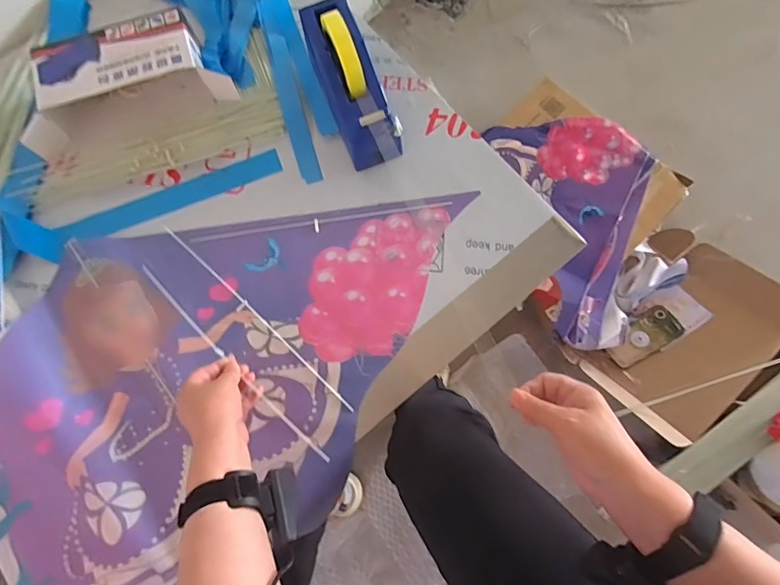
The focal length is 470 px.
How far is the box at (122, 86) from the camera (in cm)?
65.4
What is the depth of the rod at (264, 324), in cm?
61.1
